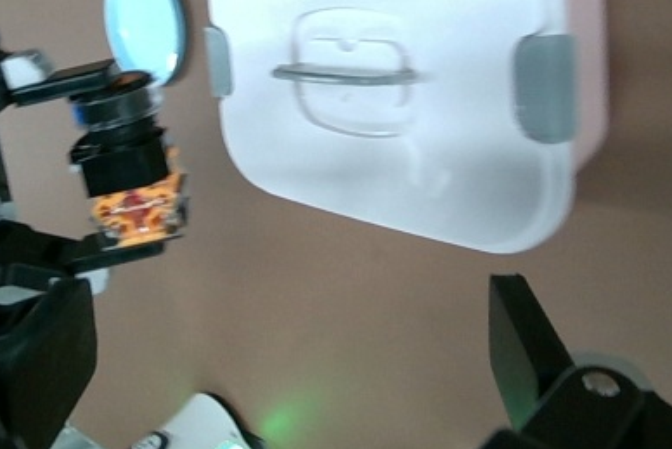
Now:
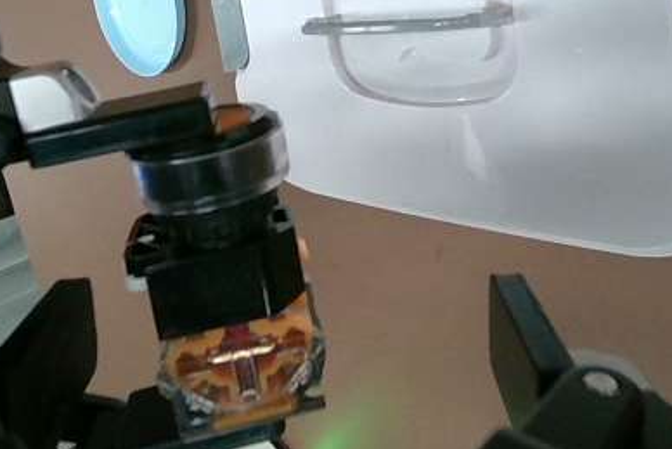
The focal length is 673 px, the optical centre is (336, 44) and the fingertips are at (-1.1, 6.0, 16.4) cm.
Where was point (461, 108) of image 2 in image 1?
[381, 139]
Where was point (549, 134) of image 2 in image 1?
[436, 163]
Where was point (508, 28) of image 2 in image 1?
[414, 86]
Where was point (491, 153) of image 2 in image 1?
[399, 173]
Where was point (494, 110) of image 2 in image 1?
[401, 142]
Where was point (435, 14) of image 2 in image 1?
[365, 72]
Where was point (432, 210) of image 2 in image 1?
[360, 213]
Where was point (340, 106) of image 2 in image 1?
[299, 132]
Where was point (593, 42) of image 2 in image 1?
[462, 102]
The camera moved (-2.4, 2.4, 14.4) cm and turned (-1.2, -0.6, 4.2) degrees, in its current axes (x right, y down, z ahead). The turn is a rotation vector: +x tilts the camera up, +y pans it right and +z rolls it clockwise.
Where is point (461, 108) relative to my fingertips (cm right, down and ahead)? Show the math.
Same point in image 1: (381, 139)
Lens distortion: small
Corrected for the turn = (381, 139) rotated by (1.2, 0.6, -4.2) degrees = (394, 121)
Disparity in x = 394 − 461 = -67 px
Pixels from centre = 394 − 336 = 58 px
Depth = (focal length × move right − pixels from centre × move ahead) ÷ disparity = (673 × (-2.4) − 58 × 14.4) ÷ (-67) = (-1615.2 − 835.2) ÷ (-67) = -2450.4 ÷ (-67) = 36.6 cm
Right of the camera = (x − centre x) × depth ÷ focal length = (461 − 336) × 36.6 ÷ 673 = 6.8 cm
Down from the camera = (y − centre y) × depth ÷ focal length = (108 − 44) × 36.6 ÷ 673 = 3.5 cm
From the fingertips = (right, down, depth) − fingertips = (6.8, 3.5, 36.6) − (-1.1, 6.0, 16.4) = (7.9, -2.5, 20.2) cm
Between the fingers? no
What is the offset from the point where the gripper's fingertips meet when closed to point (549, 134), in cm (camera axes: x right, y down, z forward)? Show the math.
Same point in image 1: (436, 163)
Lens distortion: small
Corrected for the turn = (436, 163) rotated by (1.2, 0.6, -4.2) degrees = (451, 141)
Disparity in x = 451 − 549 = -98 px
Pixels from centre = 451 − 336 = 115 px
Depth = (focal length × move right − pixels from centre × move ahead) ÷ disparity = (673 × (-2.4) − 115 × 14.4) ÷ (-98) = (-1615.2 − 1656) ÷ (-98) = -3271.2 ÷ (-98) = 33.4 cm
Right of the camera = (x − centre x) × depth ÷ focal length = (549 − 336) × 33.4 ÷ 673 = 10.6 cm
Down from the camera = (y − centre y) × depth ÷ focal length = (134 − 44) × 33.4 ÷ 673 = 4.5 cm
From the fingertips = (right, down, depth) − fingertips = (10.6, 4.5, 33.4) − (-1.1, 6.0, 16.4) = (11.7, -1.5, 17.0) cm
Between the fingers? no
